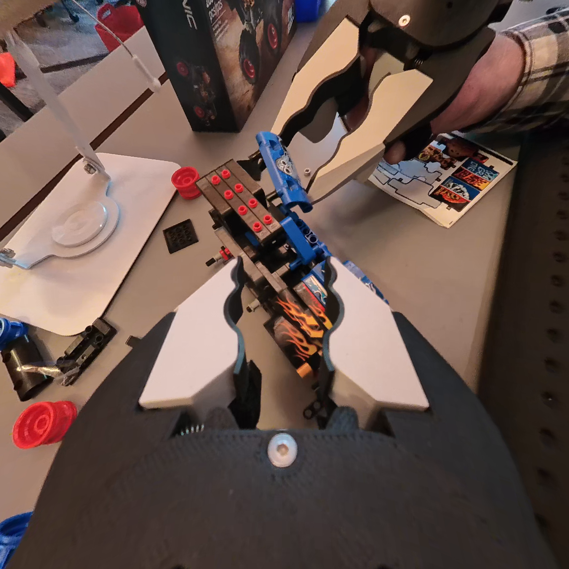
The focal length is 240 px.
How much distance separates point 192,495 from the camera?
4.3cm

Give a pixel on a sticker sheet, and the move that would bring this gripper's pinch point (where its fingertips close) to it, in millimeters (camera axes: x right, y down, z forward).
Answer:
(446, 181), offset (165, -89, 91)

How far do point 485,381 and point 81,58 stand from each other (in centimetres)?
335.3

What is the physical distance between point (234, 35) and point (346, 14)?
0.574 feet

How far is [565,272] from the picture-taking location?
178mm

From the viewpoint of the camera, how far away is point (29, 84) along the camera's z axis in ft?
6.520

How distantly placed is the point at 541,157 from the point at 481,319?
0.573ft

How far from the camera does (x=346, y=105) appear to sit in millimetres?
189

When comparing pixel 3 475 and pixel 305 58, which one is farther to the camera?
pixel 3 475

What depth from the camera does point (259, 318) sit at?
0.211 m

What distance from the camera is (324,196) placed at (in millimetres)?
171

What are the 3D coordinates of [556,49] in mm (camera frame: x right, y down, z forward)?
(198, -171, 174)

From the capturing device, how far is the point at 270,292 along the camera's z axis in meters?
0.159

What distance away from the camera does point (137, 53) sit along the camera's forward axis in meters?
0.441

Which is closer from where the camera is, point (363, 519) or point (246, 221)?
point (363, 519)

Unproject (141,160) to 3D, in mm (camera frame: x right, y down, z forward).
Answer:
(-186, -162, 311)

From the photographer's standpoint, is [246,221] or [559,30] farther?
[559,30]
